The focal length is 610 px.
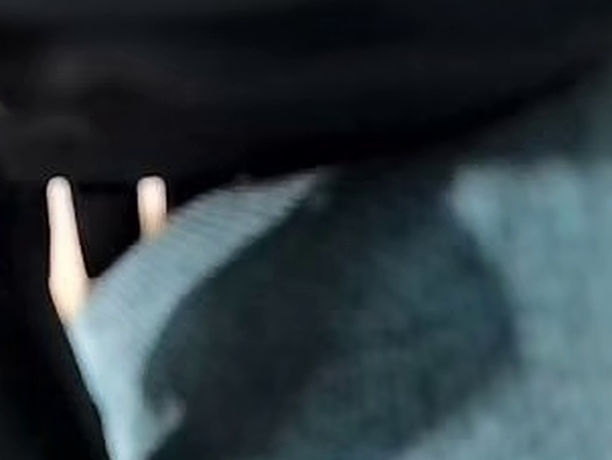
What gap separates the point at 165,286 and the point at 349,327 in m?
0.03

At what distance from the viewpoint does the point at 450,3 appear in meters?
0.07

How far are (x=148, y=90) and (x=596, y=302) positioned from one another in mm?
58

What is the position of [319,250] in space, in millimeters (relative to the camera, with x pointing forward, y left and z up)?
(91, -2, -3)

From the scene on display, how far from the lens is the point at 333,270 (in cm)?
9.0

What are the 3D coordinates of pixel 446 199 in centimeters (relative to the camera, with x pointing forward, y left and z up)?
(9.0, -1.9, 0.4)

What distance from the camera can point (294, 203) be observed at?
0.09 m

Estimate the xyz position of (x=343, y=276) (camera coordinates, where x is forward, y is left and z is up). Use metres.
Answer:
(0.090, -0.005, -0.007)

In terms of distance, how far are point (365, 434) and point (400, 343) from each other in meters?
0.01

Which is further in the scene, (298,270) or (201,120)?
(298,270)

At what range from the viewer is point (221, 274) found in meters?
0.09

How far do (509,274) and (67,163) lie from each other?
5.7cm

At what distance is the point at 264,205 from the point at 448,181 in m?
0.03

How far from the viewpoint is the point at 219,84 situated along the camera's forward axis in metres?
0.06

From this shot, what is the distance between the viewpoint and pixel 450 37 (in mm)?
69

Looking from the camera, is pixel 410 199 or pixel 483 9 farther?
pixel 410 199

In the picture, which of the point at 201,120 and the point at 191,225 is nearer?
the point at 201,120

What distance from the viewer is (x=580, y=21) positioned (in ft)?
0.25

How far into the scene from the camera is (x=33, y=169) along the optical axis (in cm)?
6.5

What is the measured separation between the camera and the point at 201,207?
0.10 meters
